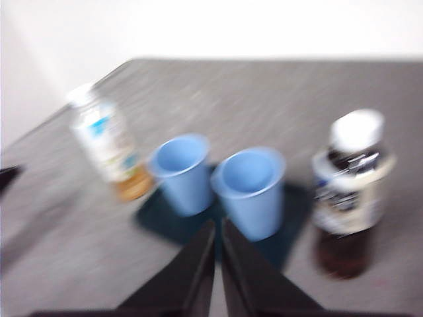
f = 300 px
camera to the tea bottle at (348, 191) distance pls
Reply in plain English.
Close to 0.260 m.
In this picture, how far from the camera is point (210, 146)? Reply in plain English.
Close to 0.600 m.
i need the depth for point (280, 65)
Reply in plain English.
Point (280, 65) sits about 0.773 m away.
How much farther from the camera is point (79, 254) than point (194, 252)? Reply in plain English.
by 0.381 m
At what distance from the camera does point (124, 118) appear? Reply in plain English.
Depth: 0.758 m.
